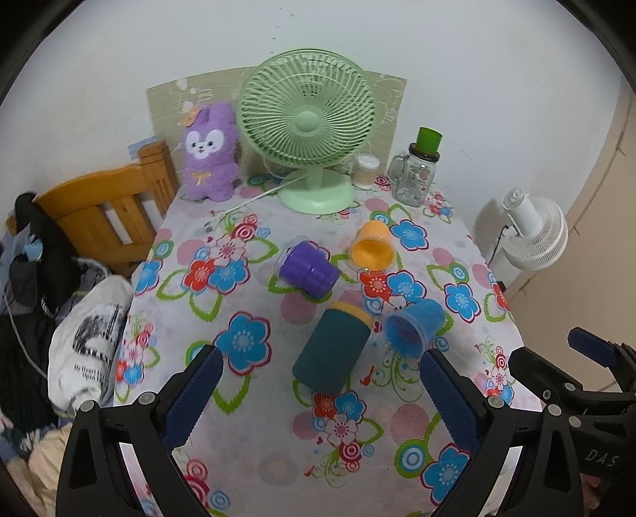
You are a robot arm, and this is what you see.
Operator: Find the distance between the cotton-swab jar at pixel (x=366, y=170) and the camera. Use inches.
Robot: 20.5 in
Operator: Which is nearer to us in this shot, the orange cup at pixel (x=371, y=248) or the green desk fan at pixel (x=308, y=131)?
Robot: the green desk fan
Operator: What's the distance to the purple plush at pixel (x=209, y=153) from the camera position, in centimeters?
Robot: 42.0 cm
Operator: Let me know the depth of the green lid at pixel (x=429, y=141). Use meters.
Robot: 0.413 m
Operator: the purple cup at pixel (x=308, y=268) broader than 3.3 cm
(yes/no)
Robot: yes
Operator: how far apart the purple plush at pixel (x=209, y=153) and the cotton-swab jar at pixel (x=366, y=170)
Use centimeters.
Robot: 35.0 cm
